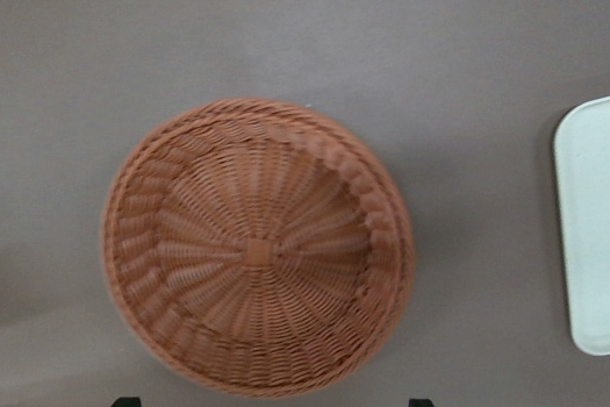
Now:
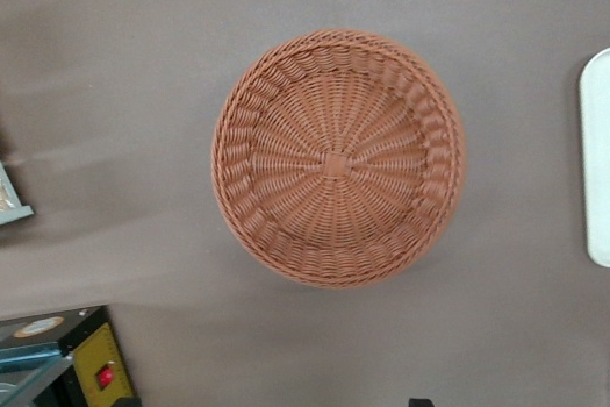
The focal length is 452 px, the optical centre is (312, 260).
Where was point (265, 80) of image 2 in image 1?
[159, 161]
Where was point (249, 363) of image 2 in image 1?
out of view
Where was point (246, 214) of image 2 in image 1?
[156, 315]
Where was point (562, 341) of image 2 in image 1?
out of view
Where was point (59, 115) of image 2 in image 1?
out of view
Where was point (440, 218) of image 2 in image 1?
[388, 316]
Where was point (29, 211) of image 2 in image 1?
out of view
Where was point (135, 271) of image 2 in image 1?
[40, 373]
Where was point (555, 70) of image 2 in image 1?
[523, 128]
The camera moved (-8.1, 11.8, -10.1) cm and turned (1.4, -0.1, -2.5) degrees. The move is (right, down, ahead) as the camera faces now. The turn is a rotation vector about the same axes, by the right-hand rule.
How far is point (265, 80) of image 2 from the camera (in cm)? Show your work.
In image 1: (159, 161)
Lens distortion: small
Corrected for the turn = (159, 161) rotated by (-1.4, 0.1, 2.5) degrees = (165, 166)
Parallax in x = 165 - 265 = -100 px
Pixels from centre = 165 - 312 = -147 px
Depth = (focal length * move right - pixels from centre * move ahead) / parallax = (452 * (-8.1) - (-147) * (-10.1)) / (-100) = (-3661.2 - 1484.7) / (-100) = -5145.9 / (-100) = 51.5 cm
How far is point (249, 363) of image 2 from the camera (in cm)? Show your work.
In image 1: out of view, so can't triangulate
Depth: about 66.8 cm
